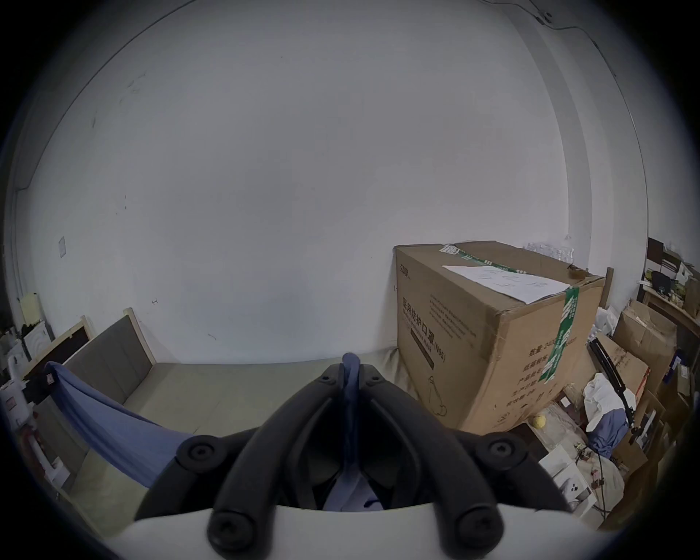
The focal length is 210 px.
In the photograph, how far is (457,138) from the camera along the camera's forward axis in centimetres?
72.6

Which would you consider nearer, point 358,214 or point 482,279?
point 482,279

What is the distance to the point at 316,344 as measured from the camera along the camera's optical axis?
0.95 meters

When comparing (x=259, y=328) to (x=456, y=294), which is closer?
(x=456, y=294)

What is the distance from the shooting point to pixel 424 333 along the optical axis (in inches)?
24.48

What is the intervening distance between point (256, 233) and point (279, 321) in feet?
1.32

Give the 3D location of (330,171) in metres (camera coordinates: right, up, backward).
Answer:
(-0.076, 0.423, -0.737)

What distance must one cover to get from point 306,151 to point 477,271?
727 mm

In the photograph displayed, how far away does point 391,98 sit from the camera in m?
0.65

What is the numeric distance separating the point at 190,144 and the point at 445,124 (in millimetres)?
1148

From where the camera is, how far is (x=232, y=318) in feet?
2.85

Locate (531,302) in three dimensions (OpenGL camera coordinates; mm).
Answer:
(321, -38, -274)

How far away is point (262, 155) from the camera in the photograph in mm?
683

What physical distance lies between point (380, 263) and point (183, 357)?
1.21 meters

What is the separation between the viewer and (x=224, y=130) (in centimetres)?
61.9

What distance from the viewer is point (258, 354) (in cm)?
93.7

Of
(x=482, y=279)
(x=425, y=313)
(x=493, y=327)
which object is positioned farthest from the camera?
(x=425, y=313)

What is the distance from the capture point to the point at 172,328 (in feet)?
2.78

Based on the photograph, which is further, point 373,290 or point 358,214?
point 373,290

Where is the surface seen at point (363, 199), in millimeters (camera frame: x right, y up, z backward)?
(54, 323, -783)

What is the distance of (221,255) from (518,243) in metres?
1.53

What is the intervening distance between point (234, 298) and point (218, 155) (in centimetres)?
63.4

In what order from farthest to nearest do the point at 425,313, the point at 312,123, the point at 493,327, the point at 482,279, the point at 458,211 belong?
1. the point at 458,211
2. the point at 312,123
3. the point at 425,313
4. the point at 482,279
5. the point at 493,327
